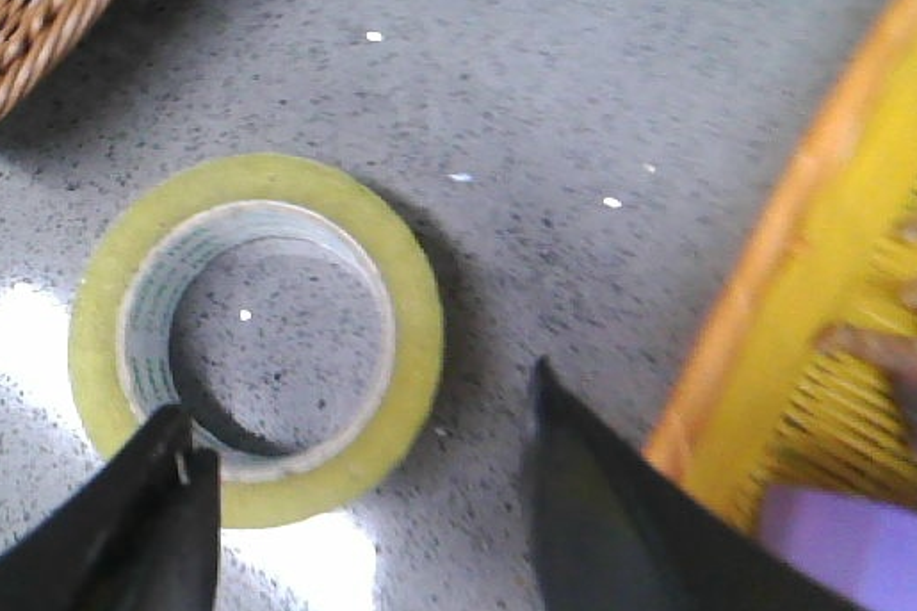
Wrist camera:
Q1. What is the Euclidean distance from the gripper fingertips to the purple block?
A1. 0.166 m

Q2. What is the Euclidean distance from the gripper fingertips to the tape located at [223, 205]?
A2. 0.157 m

